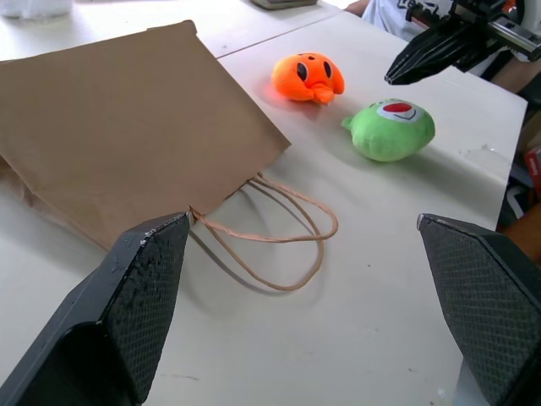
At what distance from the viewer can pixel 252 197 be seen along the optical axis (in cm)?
28.3

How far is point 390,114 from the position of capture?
33.4 centimetres

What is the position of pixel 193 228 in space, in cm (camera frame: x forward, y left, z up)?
(24.8, 5.7, -1.9)

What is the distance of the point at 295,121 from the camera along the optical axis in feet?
1.24

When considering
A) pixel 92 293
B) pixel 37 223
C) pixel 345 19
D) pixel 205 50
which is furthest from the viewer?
pixel 345 19

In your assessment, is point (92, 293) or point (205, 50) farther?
point (205, 50)

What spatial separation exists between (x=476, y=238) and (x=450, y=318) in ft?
0.08

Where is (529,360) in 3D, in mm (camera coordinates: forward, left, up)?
(61, -48, -29)

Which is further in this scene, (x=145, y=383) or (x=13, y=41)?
(x=13, y=41)

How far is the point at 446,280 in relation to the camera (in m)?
0.09

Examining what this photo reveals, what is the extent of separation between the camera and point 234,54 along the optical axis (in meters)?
0.45

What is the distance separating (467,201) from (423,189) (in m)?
0.05

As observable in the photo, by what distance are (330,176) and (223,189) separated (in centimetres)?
11.7

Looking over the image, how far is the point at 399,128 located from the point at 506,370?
0.30 meters

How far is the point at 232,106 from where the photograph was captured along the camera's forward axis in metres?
0.30

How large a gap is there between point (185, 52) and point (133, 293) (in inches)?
10.80

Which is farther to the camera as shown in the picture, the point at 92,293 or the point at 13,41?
the point at 13,41

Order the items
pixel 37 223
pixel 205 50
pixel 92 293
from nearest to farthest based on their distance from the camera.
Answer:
pixel 92 293 < pixel 37 223 < pixel 205 50

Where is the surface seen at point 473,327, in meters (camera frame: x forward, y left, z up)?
(0.074, -0.045, -0.028)

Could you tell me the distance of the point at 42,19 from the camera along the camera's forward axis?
15.65 inches

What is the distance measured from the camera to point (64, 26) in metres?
0.41

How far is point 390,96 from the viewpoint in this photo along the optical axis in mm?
468

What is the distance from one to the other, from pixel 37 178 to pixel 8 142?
0.080ft
